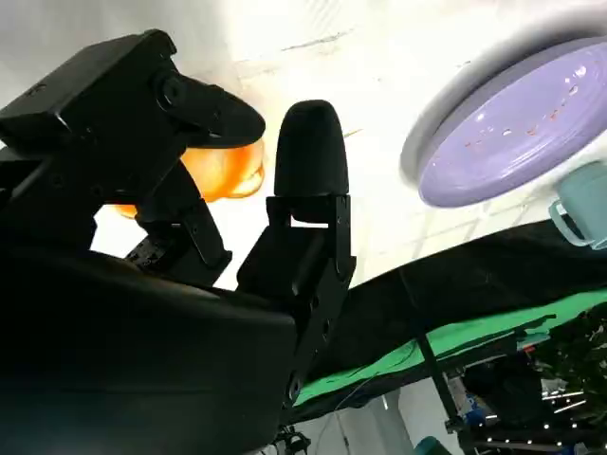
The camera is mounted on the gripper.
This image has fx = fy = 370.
point <340, 391> observed depth (inches): 40.7
point <377, 172> distance from point <516, 194> (inches): 10.4
point <377, 172> depth (from camera) (inches): 13.5
estimated depth of point <516, 194> (inches): 19.4
point <450, 366> distance from viewpoint (inches): 47.7
straight-line distance point <539, 265> to point <563, 92> (inches): 26.7
depth to point <539, 265> (inches): 34.3
